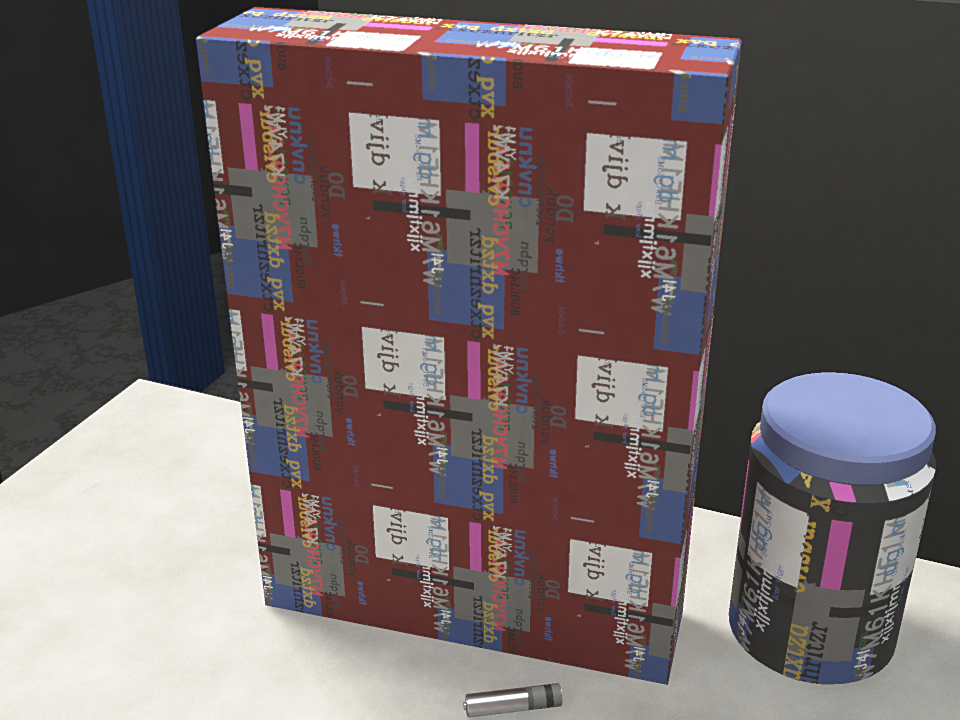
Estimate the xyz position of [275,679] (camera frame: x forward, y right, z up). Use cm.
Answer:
(56.4, -9.7, -15.2)

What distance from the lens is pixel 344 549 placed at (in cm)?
57.4

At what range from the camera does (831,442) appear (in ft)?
1.653

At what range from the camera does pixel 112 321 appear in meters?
2.523

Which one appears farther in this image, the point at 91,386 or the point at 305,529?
the point at 91,386

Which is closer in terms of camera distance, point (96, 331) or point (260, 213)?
point (260, 213)

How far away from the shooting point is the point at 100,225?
8.567 ft

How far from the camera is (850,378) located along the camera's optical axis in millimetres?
551

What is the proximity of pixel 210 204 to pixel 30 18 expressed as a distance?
0.586 meters

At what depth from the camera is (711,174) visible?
0.434 metres

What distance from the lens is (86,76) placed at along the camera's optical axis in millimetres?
2464

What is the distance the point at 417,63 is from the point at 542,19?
0.478 meters

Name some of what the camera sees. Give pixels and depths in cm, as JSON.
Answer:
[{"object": "box", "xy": [473, 319], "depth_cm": 49.2}]

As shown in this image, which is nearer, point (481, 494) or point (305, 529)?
point (481, 494)

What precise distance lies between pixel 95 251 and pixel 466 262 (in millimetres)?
2318

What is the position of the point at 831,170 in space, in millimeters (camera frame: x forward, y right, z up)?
(862, 256, 138)

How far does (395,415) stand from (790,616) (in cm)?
20.2

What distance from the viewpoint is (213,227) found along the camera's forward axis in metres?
2.797
